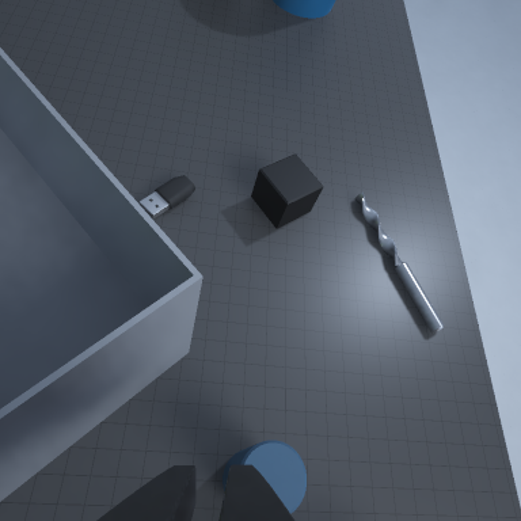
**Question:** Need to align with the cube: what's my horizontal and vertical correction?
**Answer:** right by 27 millimeters, up by 109 millimeters

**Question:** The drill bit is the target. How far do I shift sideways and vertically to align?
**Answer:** right by 99 millimeters, up by 65 millimeters

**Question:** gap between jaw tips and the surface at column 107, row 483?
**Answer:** 82 millimeters

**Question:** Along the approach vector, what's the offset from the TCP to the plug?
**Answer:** 114 millimeters

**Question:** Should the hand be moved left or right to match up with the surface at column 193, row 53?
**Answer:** left

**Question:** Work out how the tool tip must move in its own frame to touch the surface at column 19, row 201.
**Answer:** left by 118 millimeters, up by 102 millimeters, forward by 100 millimeters

